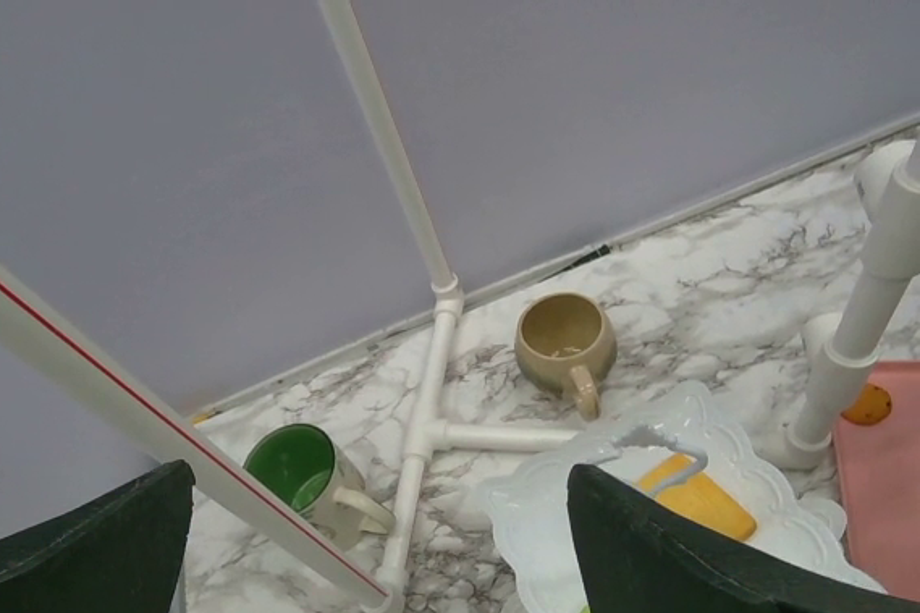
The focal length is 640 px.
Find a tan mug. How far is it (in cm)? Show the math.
Position in the image: (566, 330)
Edges: (551, 392), (580, 294)
Size in pixels = sqrt((580 - 551)**2 + (392 - 294)**2) = 102 px
True size ~ 10.4 cm
Distance from the camera = focal length * true size / size in pixels = 640 * 10.4 / 102 = 65.3 cm
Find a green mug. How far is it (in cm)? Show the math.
Position in the image: (296, 460)
Edges: (267, 436), (381, 532)
Size in pixels = sqrt((381 - 267)**2 + (532 - 436)**2) = 149 px
True size ~ 15.1 cm
Distance from the camera = focal length * true size / size in pixels = 640 * 15.1 / 149 = 64.9 cm
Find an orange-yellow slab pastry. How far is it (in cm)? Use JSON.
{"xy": [699, 500], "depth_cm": 32.8}
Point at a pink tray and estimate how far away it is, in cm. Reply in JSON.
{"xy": [878, 456], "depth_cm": 55.3}
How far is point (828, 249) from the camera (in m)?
0.680
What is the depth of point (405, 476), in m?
0.665
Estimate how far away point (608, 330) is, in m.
0.620
